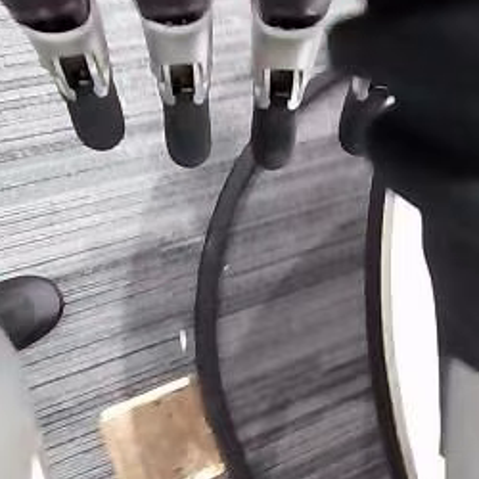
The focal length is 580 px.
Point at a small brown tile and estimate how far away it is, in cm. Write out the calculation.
Location: (159, 441)
Opposite edges: (113, 464), (207, 426)
Apparent span = √((207 − 113)² + (464 − 426)²) = 101 px
Real span ≈ 9.7 cm
Depth = focal length × real span ÷ apparent span = 580 × 9.7 ÷ 101 = 55.7 cm
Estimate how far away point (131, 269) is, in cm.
57.2
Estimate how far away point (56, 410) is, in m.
0.54
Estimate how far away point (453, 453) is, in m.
0.08
